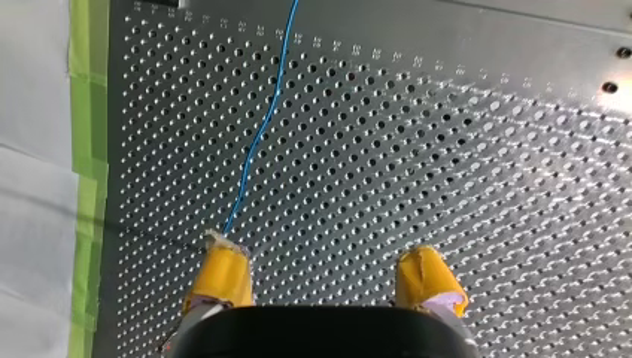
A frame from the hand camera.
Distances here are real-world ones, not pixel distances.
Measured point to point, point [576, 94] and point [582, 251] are 16 centimeters apart.
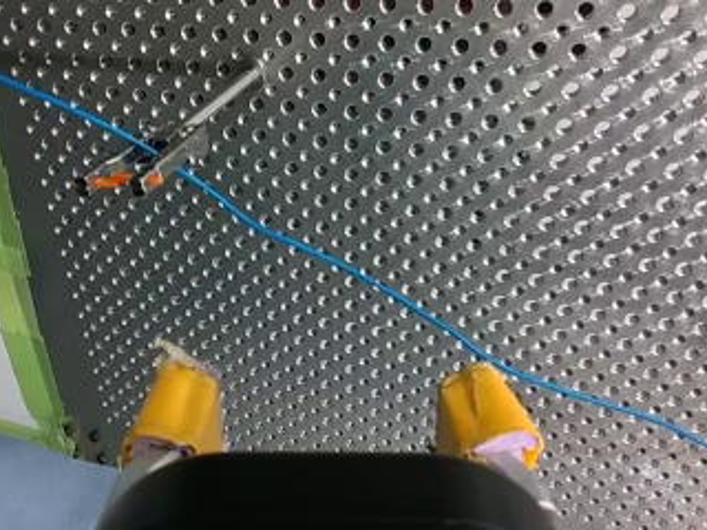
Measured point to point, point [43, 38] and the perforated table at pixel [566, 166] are 33 centimeters apart.
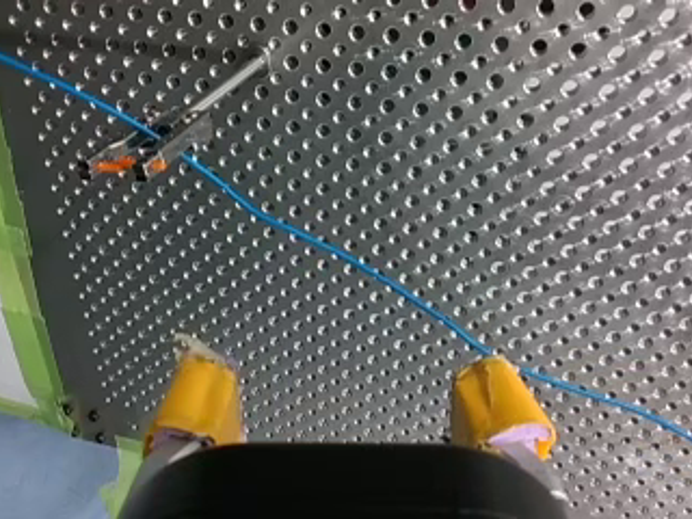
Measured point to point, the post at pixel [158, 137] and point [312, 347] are 25 centimeters apart.
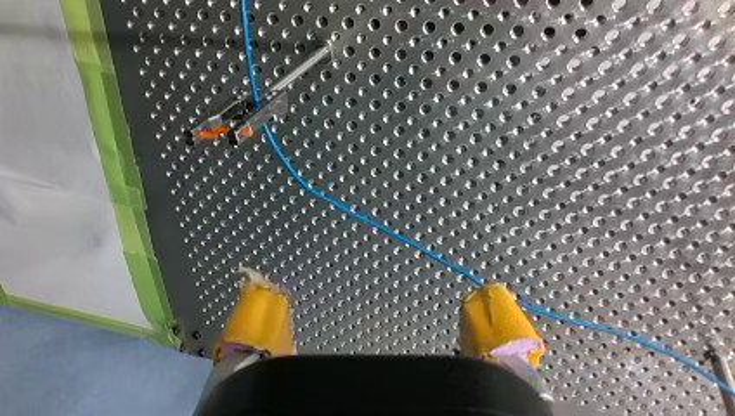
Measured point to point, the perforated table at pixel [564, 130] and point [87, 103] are 42 centimeters apart.
